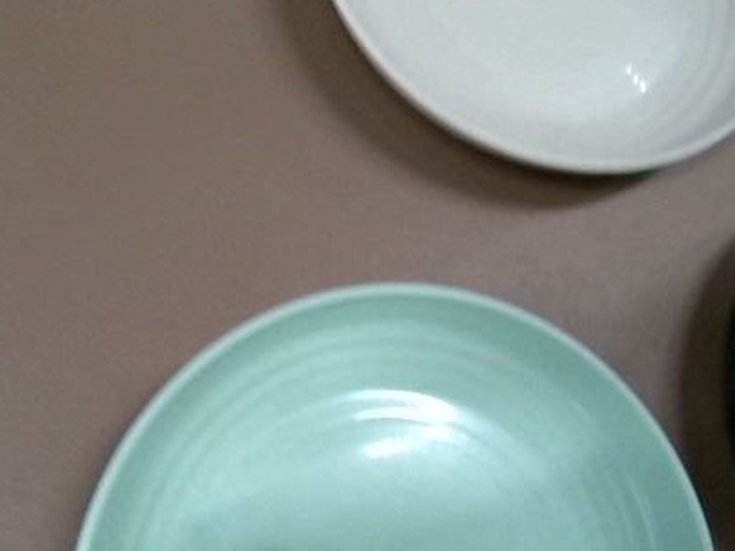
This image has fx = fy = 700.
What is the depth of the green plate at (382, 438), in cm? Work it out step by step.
True size ≈ 19.0 cm
Edge pixels: (85, 525), (705, 525)
Size in pixels = 705 − 85 = 620 px
Distance = focal length × true size / size in pixels = 700 × 19.0 / 620 = 21.5 cm
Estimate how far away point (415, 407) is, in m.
0.234
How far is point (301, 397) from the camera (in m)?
0.226
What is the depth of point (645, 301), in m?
0.263
